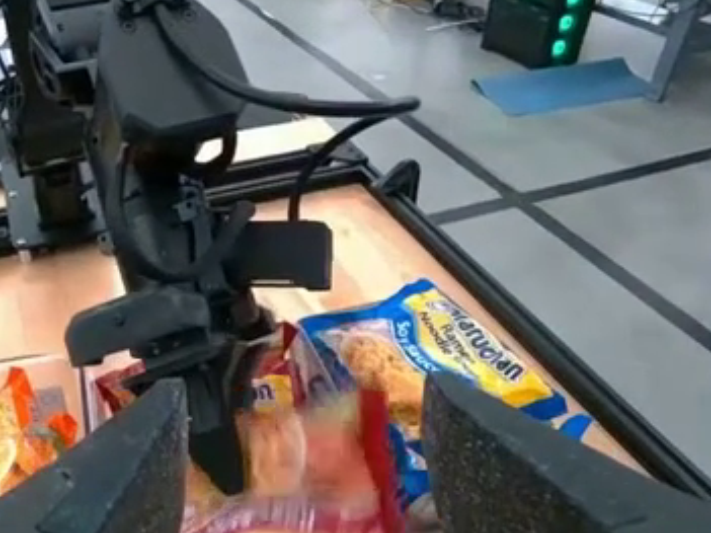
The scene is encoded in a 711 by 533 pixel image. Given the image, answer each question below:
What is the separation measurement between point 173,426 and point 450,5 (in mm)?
4370

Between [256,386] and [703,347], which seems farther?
[703,347]

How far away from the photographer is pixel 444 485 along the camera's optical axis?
0.10 meters

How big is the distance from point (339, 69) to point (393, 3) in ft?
3.88

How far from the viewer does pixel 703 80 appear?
3.51 metres

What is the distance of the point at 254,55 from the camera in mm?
3538

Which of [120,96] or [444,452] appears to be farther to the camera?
[120,96]

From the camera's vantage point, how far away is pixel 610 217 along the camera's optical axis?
2466 mm

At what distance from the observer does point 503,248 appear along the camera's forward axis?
2263mm

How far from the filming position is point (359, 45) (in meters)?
3.71

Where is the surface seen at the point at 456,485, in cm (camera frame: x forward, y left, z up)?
(9.6, -1.4, -3.1)

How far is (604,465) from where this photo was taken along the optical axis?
0.08 metres

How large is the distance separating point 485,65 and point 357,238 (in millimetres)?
3019

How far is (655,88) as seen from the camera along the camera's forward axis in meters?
3.31

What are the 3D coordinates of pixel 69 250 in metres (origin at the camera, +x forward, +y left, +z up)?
(0.691, 0.315, 0.019)

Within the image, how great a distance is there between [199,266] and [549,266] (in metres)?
2.00

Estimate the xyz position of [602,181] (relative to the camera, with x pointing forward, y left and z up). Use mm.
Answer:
(2675, -903, 314)

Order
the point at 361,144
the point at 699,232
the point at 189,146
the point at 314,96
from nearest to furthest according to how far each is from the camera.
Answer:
the point at 189,146 < the point at 699,232 < the point at 361,144 < the point at 314,96

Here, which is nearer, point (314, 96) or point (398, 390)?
point (398, 390)

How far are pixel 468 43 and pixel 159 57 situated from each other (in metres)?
3.75

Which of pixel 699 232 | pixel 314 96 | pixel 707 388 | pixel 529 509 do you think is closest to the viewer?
pixel 529 509

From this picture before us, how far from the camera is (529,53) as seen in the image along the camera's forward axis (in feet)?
11.56

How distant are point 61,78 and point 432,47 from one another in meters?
3.63
